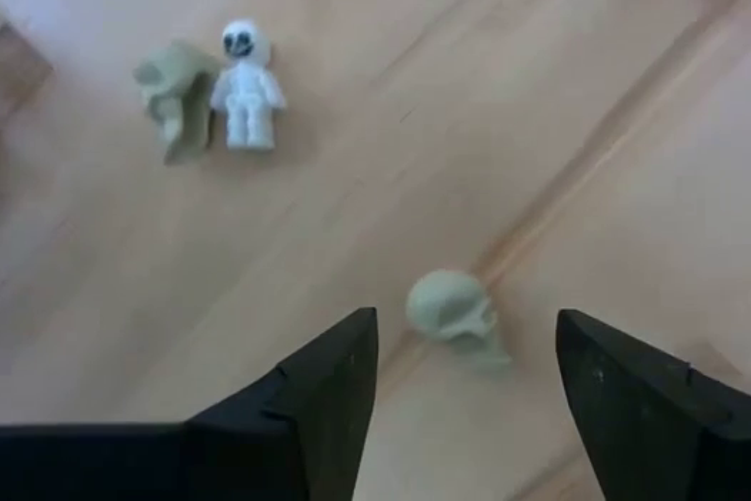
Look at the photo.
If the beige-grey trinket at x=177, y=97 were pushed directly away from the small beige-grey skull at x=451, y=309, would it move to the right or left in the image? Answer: Left
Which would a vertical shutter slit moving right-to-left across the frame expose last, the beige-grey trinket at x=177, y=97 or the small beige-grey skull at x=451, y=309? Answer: The beige-grey trinket
